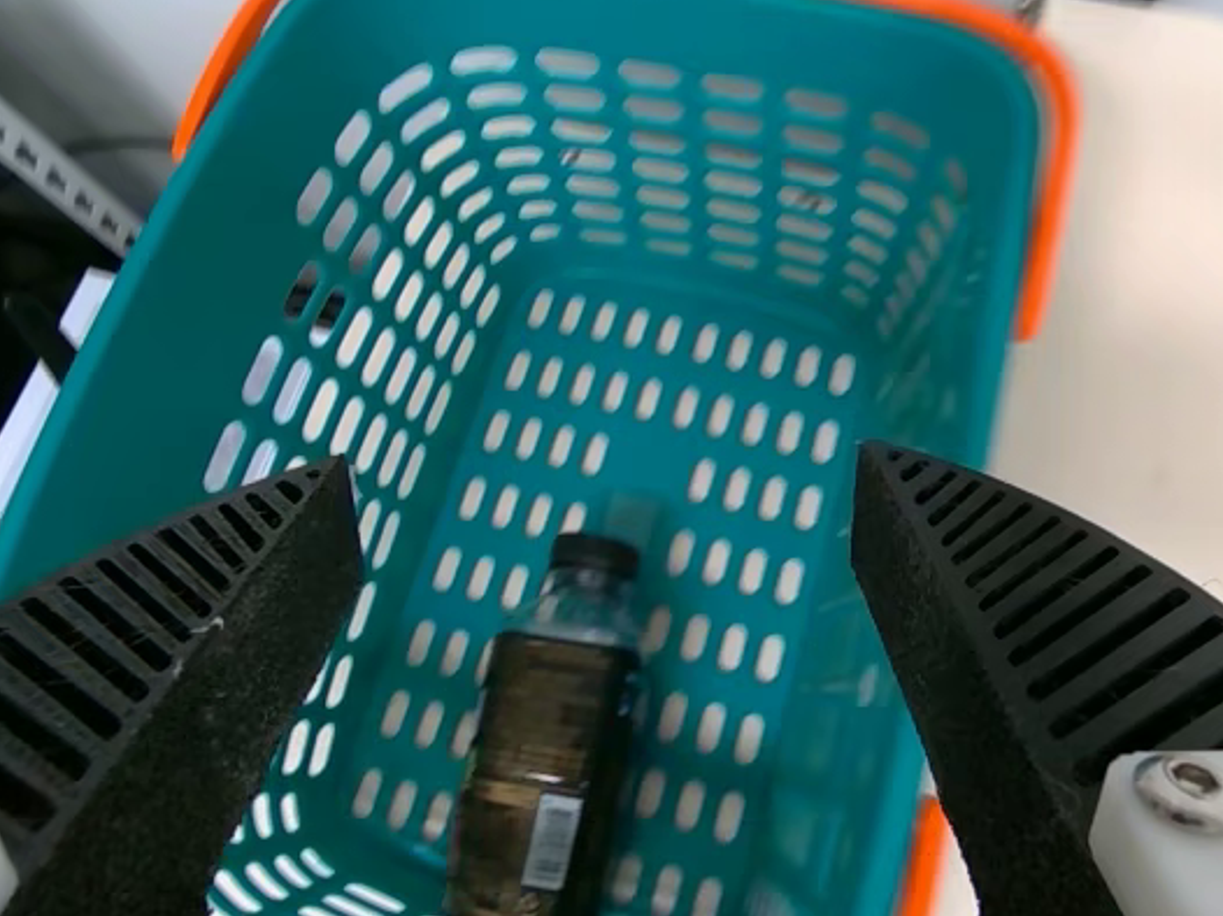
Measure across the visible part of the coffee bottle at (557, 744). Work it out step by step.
Physical size ~ 6.0 cm
Opposite edges: (480, 729), (626, 758)
Apparent size = sqrt((626 - 480)**2 + (758 - 729)**2) = 149 px
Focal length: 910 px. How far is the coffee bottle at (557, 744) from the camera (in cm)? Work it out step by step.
Distance = focal length * physical size / apparent size = 910 * 6.0 / 149 = 36.6 cm
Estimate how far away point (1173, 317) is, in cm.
31.0
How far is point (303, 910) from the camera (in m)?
0.36
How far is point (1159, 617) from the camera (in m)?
0.09
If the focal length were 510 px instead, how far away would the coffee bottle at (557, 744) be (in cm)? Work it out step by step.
Distance = focal length * physical size / apparent size = 510 * 6.0 / 149 = 20.5 cm
